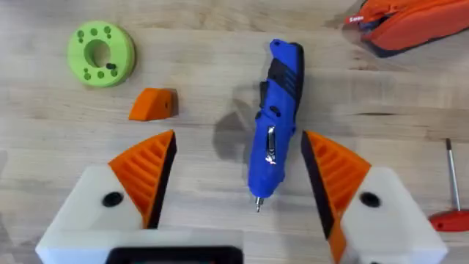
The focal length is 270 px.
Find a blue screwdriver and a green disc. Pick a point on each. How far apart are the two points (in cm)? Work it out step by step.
Blue screwdriver: pixel (282, 85), depth ≈ 33.5 cm
Green disc: pixel (98, 33), depth ≈ 35.9 cm
Difference across the image ≈ 25.4 cm
Depth difference = 35.9 − 33.5 = 2.4 cm
Total distance = √(difference across the image² + depth difference²) = √(25.4² + 2.4²) = 25.5 cm
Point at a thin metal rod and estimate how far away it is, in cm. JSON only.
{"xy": [456, 202], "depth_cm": 36.8}
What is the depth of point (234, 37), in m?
0.370
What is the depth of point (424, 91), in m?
0.361
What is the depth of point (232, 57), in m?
0.372
